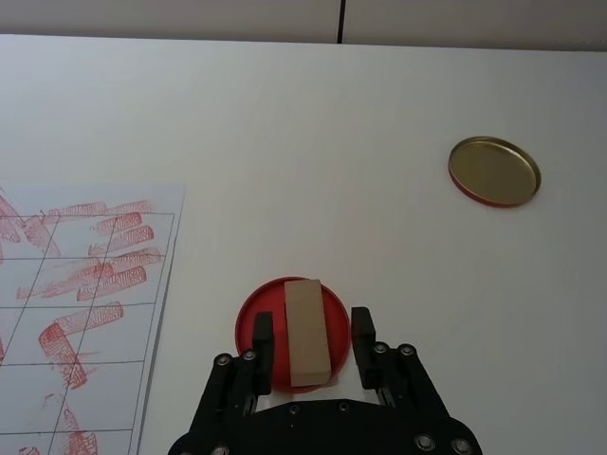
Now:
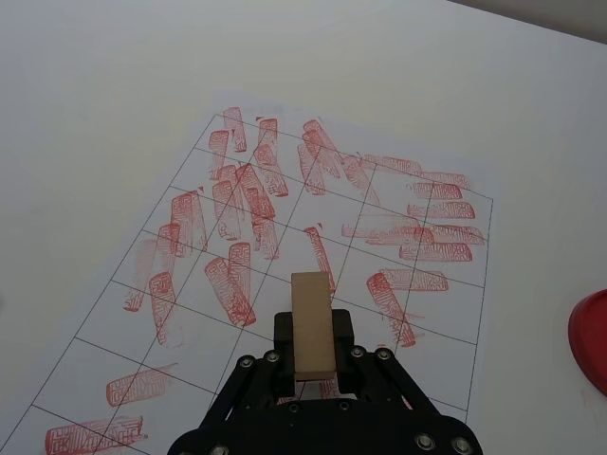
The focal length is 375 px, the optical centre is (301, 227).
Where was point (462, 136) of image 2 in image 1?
[147, 164]
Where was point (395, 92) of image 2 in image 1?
[83, 141]
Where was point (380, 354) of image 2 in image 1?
on the gripper
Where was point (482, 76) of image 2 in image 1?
[168, 101]
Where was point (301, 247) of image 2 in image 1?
out of view
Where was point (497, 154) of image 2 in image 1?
[180, 170]
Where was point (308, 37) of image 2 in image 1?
out of view
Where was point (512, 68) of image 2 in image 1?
[197, 87]
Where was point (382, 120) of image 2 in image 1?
[69, 172]
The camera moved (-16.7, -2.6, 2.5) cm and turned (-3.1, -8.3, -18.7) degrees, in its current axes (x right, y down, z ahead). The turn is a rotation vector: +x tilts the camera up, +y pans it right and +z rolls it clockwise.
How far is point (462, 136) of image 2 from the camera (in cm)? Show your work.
Match in image 1: (147, 164)
Lens distortion: small
Corrected for the turn = (147, 164) rotated by (3.1, 8.3, 18.7) degrees = (235, 110)
Disparity in x = 235 − 462 = -227 px
Pixels from centre = 235 − 301 = -66 px
Depth = (focal length × move right − pixels from centre × move ahead) ÷ disparity = (375 × (-16.7) − (-66) × 2.5) ÷ (-227) = (-6262.5 − (-165)) ÷ (-227) = -6097.5 ÷ (-227) = 26.9 cm
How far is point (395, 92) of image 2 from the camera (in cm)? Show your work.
Match in image 1: (83, 141)
Lens distortion: small
Corrected for the turn = (83, 141) rotated by (3.1, 8.3, 18.7) degrees = (186, 72)
Disparity in x = 186 − 395 = -209 px
Pixels from centre = 186 − 301 = -115 px
Depth = (focal length × move right − pixels from centre × move ahead) ÷ disparity = (375 × (-16.7) − (-115) × 2.5) ÷ (-209) = (-6262.5 − (-287.5)) ÷ (-209) = -5975 ÷ (-209) = 28.6 cm
